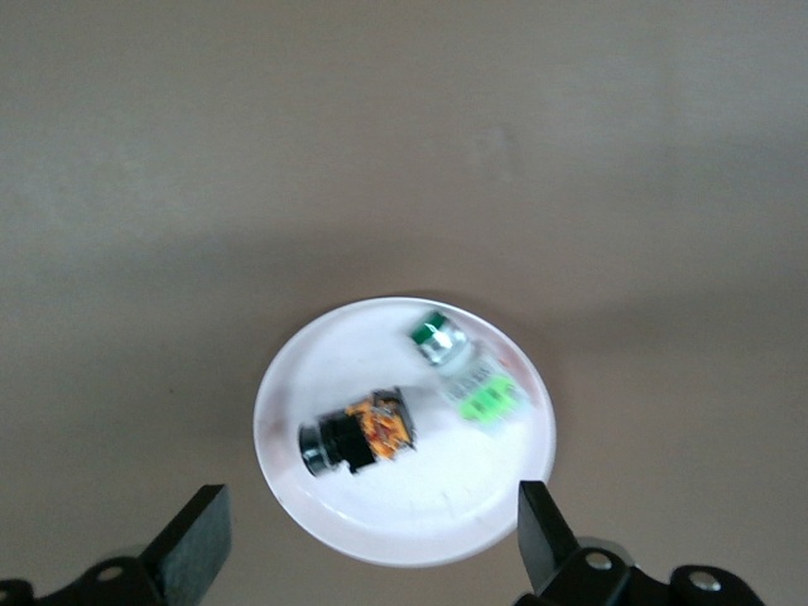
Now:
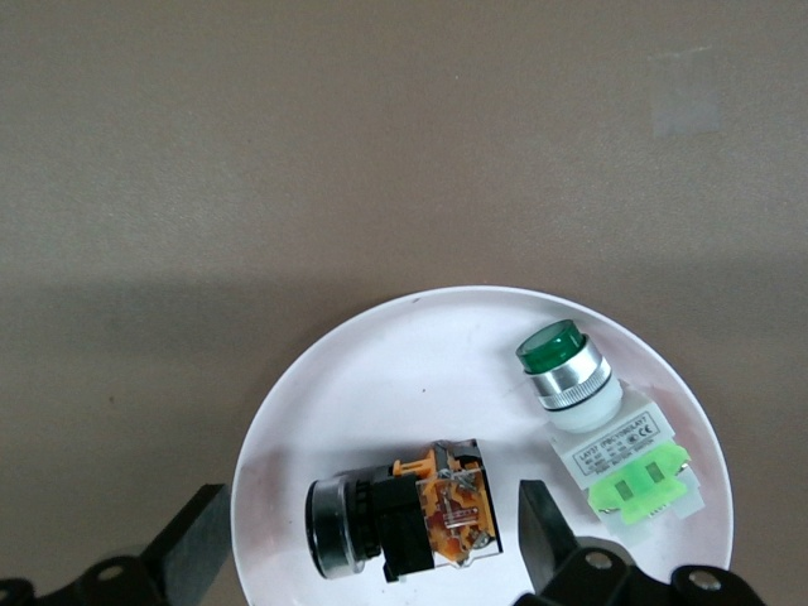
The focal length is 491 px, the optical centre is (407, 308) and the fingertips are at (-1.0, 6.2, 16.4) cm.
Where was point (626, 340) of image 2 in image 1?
[470, 318]
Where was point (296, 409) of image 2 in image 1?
[285, 380]
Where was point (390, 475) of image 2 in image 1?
[344, 414]
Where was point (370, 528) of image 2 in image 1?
[336, 446]
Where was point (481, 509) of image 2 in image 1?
[399, 427]
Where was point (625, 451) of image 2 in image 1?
[474, 384]
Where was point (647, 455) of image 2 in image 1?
[486, 384]
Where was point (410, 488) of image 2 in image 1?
[355, 421]
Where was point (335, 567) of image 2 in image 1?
[320, 470]
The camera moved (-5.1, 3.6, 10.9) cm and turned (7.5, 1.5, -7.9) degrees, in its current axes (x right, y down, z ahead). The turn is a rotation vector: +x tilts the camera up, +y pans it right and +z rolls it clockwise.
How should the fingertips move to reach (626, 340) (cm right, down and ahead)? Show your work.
Match in image 1: (470, 318)
Lens distortion: small
Corrected for the turn = (470, 318) rotated by (-7.5, -1.5, 7.9) degrees = (451, 390)
Disparity in x = 451 - 626 = -175 px
Pixels from centre = 451 - 407 = 44 px
Depth = (focal length · move right - pixels from centre · move ahead) / disparity = (491 · (-5.1) - 44 · 10.9) / (-175) = (-2504.1 - 479.6) / (-175) = -2983.7 / (-175) = 17.0 cm
Right of the camera = (x - centre x) · depth / focal length = (626 - 407) · 17.0 / 491 = 7.6 cm
Down from the camera = (y - centre y) · depth / focal length = (340 - 308) · 17.0 / 491 = 1.1 cm
From the fingertips = (right, down, depth) - fingertips = (7.6, 1.1, 17.0) - (-1.0, 6.2, 16.4) = (8.6, -5.1, 0.6) cm
Between the fingers? no
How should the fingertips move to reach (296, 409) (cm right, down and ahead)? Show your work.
Match in image 1: (285, 380)
Lens distortion: small
Corrected for the turn = (285, 380) rotated by (-7.5, -1.5, 7.9) degrees = (254, 429)
Disparity in x = 254 - 296 = -42 px
Pixels from centre = 254 - 407 = -153 px
Depth = (focal length · move right - pixels from centre · move ahead) / disparity = (491 · (-5.1) - (-153) · 10.9) / (-42) = (-2504.1 - (-1667.7)) / (-42) = -836.4 / (-42) = 19.9 cm
Right of the camera = (x - centre x) · depth / focal length = (296 - 407) · 19.9 / 491 = -4.5 cm
Down from the camera = (y - centre y) · depth / focal length = (409 - 308) · 19.9 / 491 = 4.1 cm
From the fingertips = (right, down, depth) - fingertips = (-4.5, 4.1, 19.9) - (-1.0, 6.2, 16.4) = (-3.5, -2.1, 3.5) cm
Between the fingers? no
